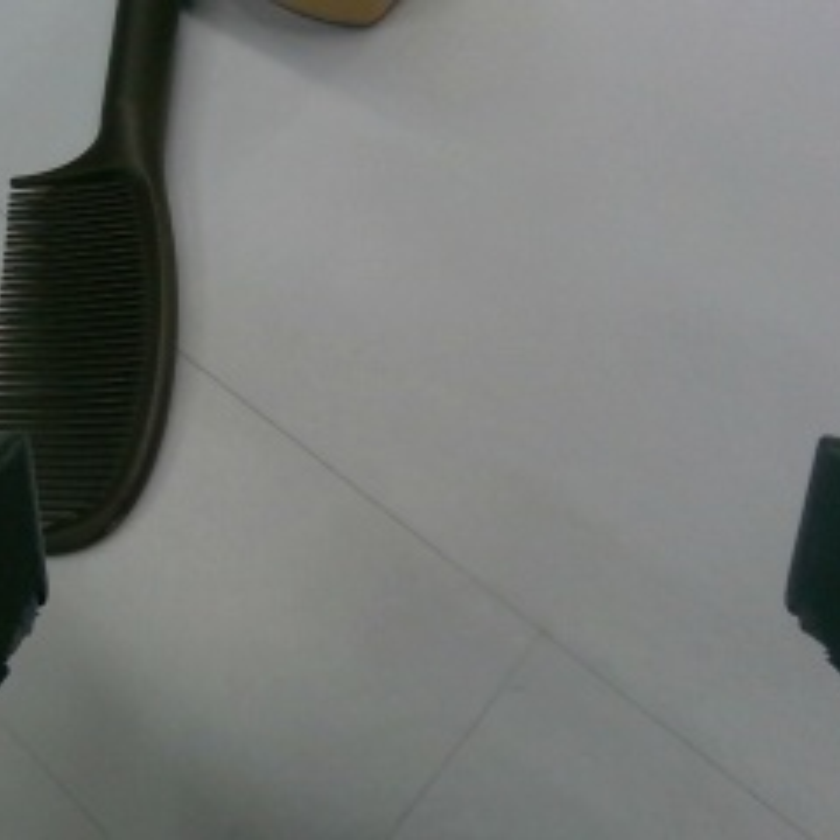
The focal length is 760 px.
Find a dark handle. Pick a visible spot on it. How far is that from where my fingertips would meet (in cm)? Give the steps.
Where the fingertips would meet: at (402, 463), depth ≈ 11.2 cm
Dark handle: at (138, 75), depth ≈ 21.9 cm
Ahead = object depth − fingertip depth = 21.9 − 11.2 = 10.7 cm
Right of the fingertips ≈ -6.8 cm
Down from the fingertips ≈ -10.6 cm
Distance = √(ahead² + right² + down²) = √(10.7² + (-6.8)² + (-10.6)²) = 16.5 cm
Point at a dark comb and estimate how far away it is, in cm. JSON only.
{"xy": [78, 390], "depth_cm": 19.4}
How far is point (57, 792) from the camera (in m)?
0.17
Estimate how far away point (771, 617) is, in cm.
16.3
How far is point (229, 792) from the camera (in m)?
0.16
